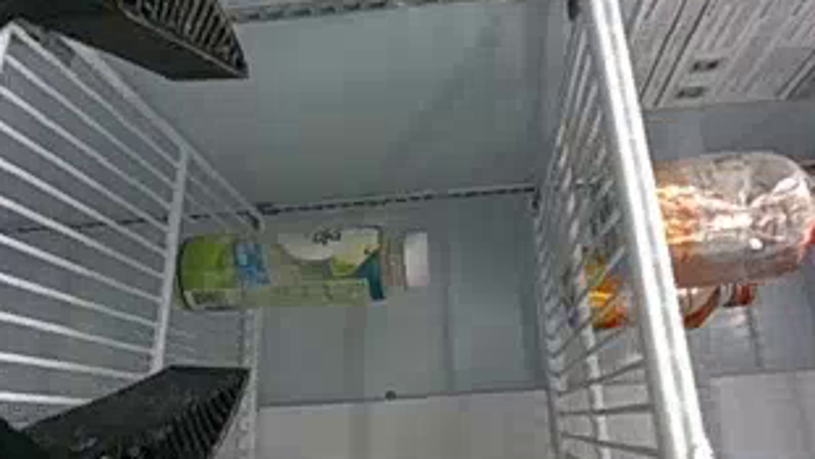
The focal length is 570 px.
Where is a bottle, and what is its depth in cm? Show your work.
Position in the image: (339, 266)
Endpoints: (178, 275), (424, 261)
Span in pixels = √((424 − 178)² + (275 − 261)²) = 246 px
True span ≈ 17.0 cm
Depth = focal length × true span / span in pixels = 570 × 17.0 / 246 = 39.4 cm
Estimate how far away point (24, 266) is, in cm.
57.0
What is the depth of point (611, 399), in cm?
51.1
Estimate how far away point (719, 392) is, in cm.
50.3
